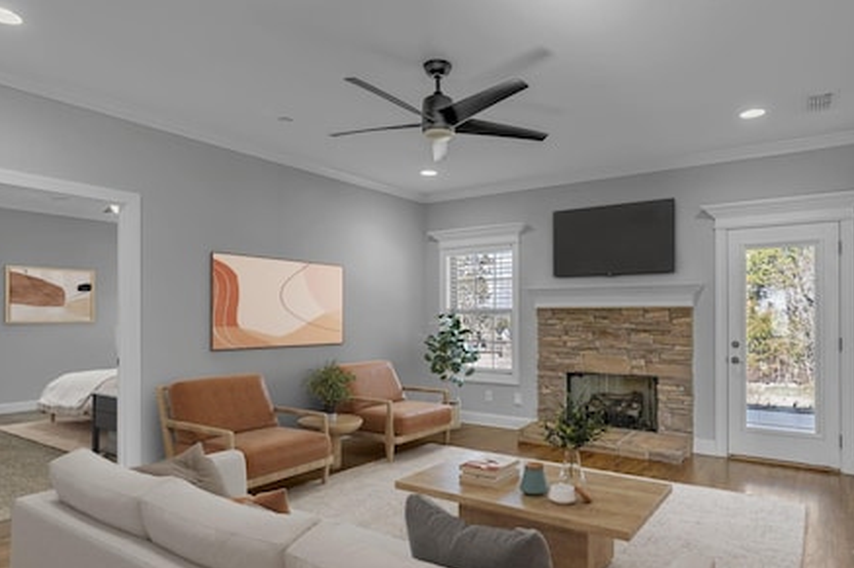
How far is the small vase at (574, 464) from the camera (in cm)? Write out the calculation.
Opposite edges: (574, 448), (574, 486)
Actual size ≈ 20.2 cm
Size in pixels = 486 − 448 = 38 px
Focal length ≈ 580 px
Depth = focal length × actual size / size in pixels = 580 × 20.2 / 38 = 308.3 cm
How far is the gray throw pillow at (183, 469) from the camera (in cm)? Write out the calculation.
Opposite edges: (136, 468), (230, 495)
Actual size ≈ 38.1 cm
Size in pixels = √((230 − 136)² + (495 − 468)²) = 98 px
Depth = focal length × actual size / size in pixels = 580 × 38.1 / 98 = 225.5 cm
